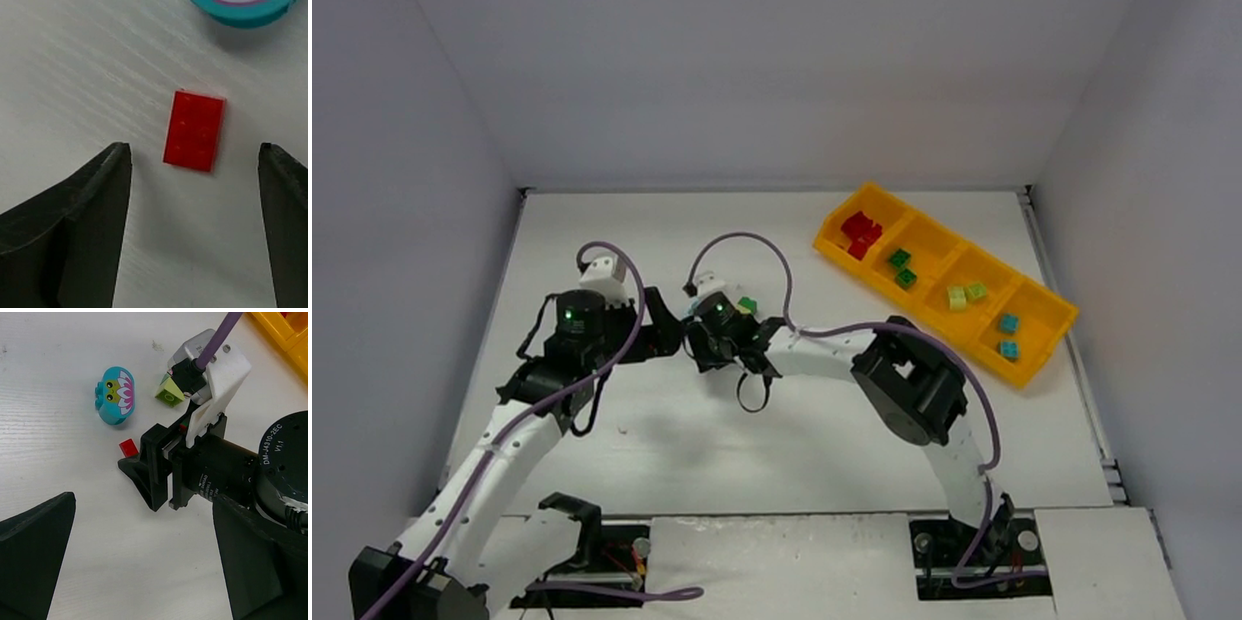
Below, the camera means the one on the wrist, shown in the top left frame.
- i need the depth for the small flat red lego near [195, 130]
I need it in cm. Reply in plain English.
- The depth of the small flat red lego near [195, 130] is 14.7 centimeters.
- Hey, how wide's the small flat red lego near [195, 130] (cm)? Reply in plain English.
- In reality, the small flat red lego near [195, 130] is 1.7 centimeters wide.
